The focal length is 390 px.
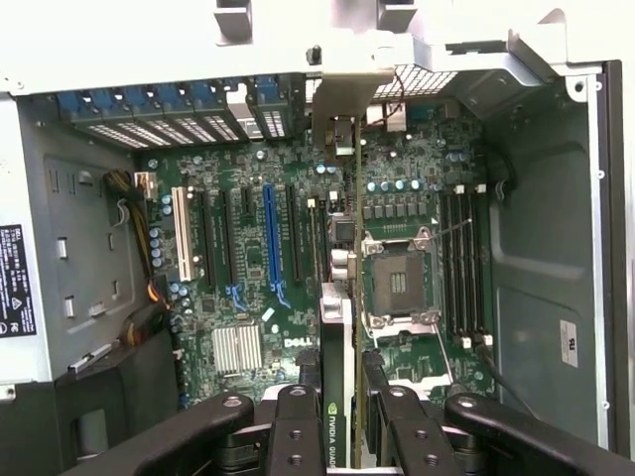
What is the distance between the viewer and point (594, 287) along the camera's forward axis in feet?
0.747

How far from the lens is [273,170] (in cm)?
36.3

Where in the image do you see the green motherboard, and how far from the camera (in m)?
(249, 248), 0.366 m

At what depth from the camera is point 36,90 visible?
8.34 inches

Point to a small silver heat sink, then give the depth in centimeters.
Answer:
(236,348), 36.7 centimeters

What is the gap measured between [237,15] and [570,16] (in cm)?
25.3

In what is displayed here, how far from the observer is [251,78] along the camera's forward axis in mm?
250

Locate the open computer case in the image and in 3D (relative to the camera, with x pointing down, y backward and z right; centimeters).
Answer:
[541, 248], at (0.4, -29.6, 17.2)

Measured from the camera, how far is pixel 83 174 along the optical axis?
10.86 inches

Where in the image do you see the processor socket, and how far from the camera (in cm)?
(396,283), 37.0 cm

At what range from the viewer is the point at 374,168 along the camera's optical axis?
36.5 centimetres

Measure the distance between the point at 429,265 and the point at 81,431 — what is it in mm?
301

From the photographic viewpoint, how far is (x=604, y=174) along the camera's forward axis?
22.2 centimetres

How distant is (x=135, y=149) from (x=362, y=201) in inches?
8.30

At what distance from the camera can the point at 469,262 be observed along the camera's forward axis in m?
0.371

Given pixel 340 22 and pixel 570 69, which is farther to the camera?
pixel 340 22

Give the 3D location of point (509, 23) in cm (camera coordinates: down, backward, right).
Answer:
(-13.1, -23.0, 11.5)

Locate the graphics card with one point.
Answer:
[337,297]

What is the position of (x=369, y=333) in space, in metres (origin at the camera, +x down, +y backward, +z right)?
(0.086, -0.370, 0.050)

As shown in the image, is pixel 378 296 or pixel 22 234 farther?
pixel 378 296

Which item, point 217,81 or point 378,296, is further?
point 378,296

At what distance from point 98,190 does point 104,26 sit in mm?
185
